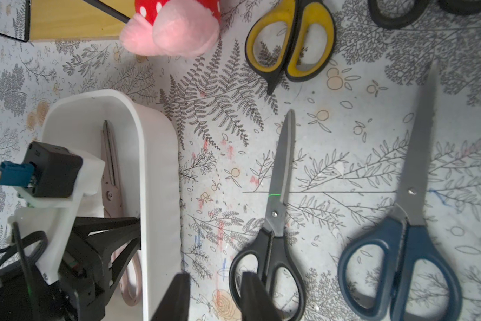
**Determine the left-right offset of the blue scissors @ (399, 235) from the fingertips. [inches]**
Maybe 4.9 inches right.

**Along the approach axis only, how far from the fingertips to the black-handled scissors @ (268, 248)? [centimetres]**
Still 8.5 centimetres.

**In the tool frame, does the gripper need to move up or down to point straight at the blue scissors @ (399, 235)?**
Shift down.

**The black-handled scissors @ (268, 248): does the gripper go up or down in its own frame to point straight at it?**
It's down in the gripper's frame.

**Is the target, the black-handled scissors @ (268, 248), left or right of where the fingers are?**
Right, that's it.

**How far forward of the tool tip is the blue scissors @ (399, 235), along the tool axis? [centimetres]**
The blue scissors @ (399, 235): 5.7 centimetres.

